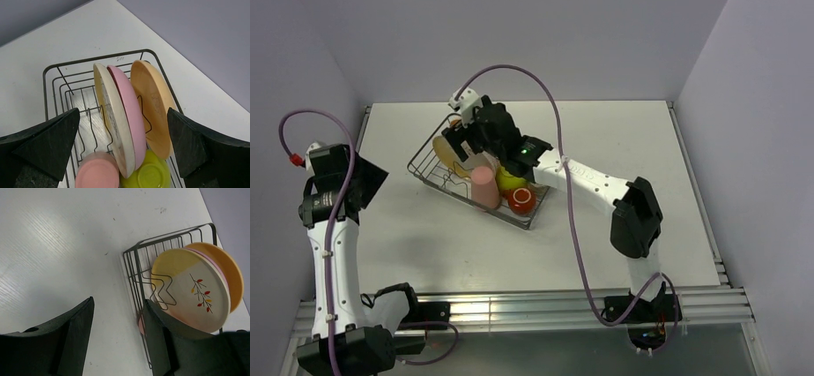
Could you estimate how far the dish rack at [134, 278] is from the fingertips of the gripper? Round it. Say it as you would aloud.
Twenty-seven centimetres
